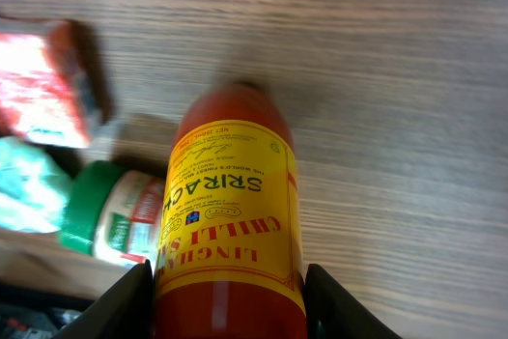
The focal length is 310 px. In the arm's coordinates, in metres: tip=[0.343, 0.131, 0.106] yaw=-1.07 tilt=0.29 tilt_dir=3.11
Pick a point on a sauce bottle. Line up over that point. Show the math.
Sauce bottle: pixel (229, 281)
Going straight down, the gripper lands at: (260, 99)
Offset right in the image ≈ 0.002 m
Offset up in the image ≈ 0.016 m, ignoring height (the point only appears below the landing spot because of the viewpoint)
Image right, in the arm's axes = (cos(yaw), sin(yaw)) = (cos(-1.07), sin(-1.07)) = (0.480, -0.877)
Image up, in the arm's axes = (-sin(yaw), cos(yaw)) = (0.877, 0.480)
Move = offset right · image right + offset up · image up = 0.002 · (0.480, -0.877) + 0.016 · (0.877, 0.480) = (0.015, 0.006) m
Target = tip + move = (0.343, 0.131) + (0.015, 0.006) = (0.358, 0.137) m
Distance to move = √(0.015² + 0.006²) = 0.016 m
Lined up already (within 0.02 m)? 0.016 < 0.02, so yes
